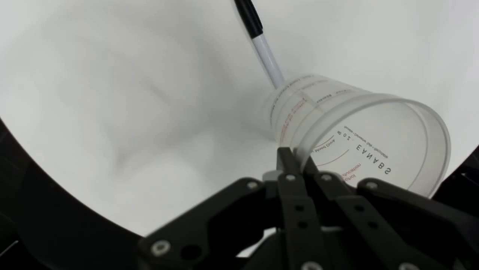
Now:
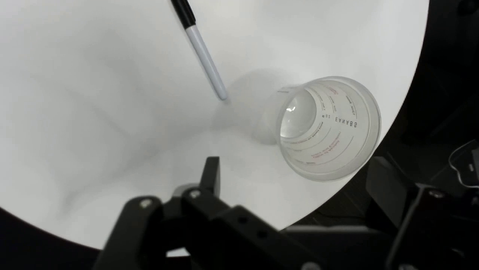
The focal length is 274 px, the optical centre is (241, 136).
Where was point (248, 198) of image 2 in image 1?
hidden
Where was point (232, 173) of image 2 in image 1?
hidden
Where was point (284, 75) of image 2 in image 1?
[360, 83]
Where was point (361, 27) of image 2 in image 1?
[459, 24]
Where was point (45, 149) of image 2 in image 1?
[123, 159]
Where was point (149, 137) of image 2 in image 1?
[215, 148]
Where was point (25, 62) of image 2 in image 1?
[103, 80]
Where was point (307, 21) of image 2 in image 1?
[391, 21]
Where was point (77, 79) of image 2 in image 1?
[148, 94]
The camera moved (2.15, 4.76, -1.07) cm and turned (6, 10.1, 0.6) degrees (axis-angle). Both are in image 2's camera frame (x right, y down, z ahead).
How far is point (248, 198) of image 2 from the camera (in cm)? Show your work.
Same point in image 1: hidden, so can't triangulate
Depth ≈ 36.4 cm
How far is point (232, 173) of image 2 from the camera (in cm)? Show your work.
Same point in image 1: hidden, so can't triangulate
Depth ≈ 35.1 cm
